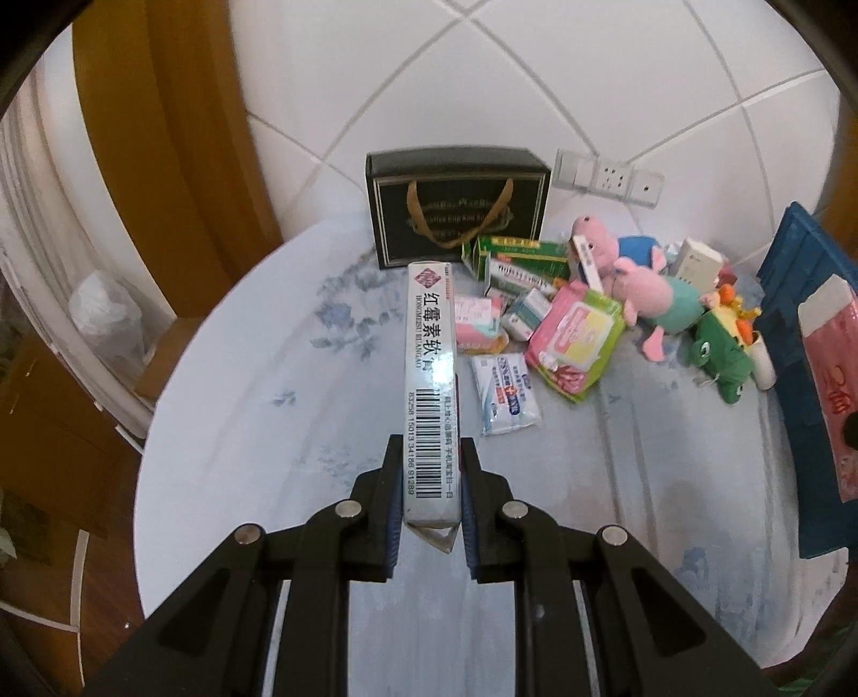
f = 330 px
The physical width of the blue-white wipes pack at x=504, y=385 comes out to 64 mm.
